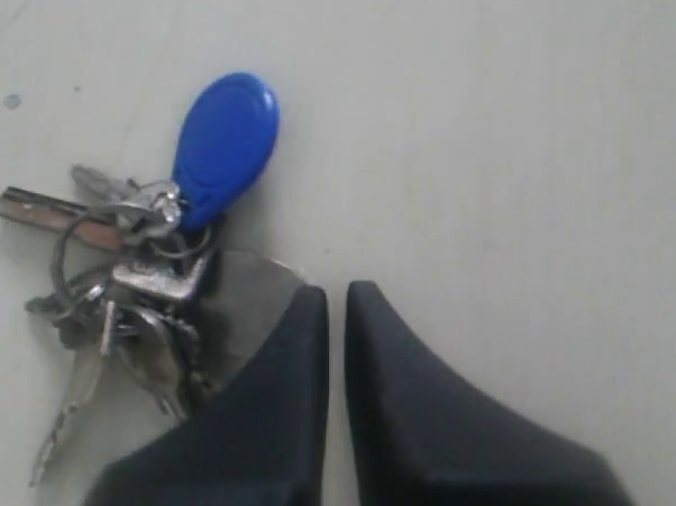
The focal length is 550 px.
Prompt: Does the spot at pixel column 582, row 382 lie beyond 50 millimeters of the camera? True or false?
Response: true

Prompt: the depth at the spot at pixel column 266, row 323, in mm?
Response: 123 millimeters

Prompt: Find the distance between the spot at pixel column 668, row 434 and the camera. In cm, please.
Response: 11.5 centimeters

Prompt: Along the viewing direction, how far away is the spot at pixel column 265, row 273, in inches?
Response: 4.9 inches

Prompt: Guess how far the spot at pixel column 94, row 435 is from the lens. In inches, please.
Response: 5.2 inches

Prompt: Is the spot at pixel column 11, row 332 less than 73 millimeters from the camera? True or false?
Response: false

